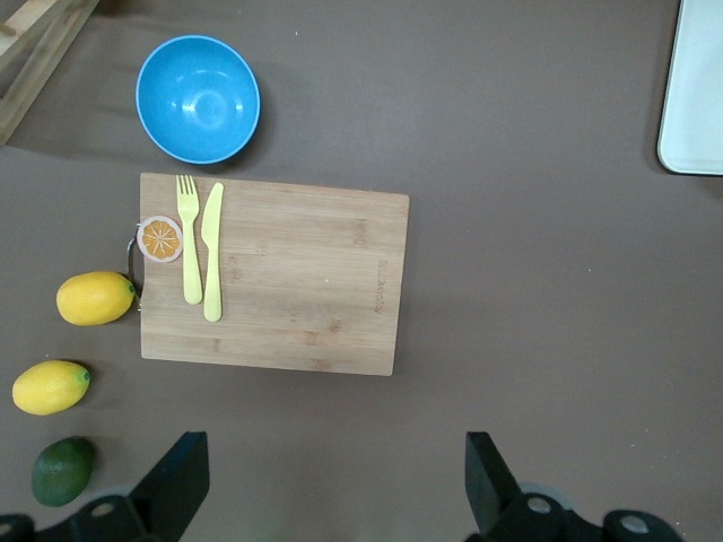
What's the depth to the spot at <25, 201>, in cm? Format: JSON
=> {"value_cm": 53.6}
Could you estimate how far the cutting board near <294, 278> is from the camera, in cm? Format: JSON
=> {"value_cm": 55.4}
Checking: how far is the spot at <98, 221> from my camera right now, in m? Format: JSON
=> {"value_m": 0.544}
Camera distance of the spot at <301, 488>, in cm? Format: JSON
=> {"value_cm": 61.5}
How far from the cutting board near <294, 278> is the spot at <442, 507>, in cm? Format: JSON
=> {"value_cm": 39.5}
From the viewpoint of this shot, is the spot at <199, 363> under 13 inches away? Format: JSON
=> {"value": false}
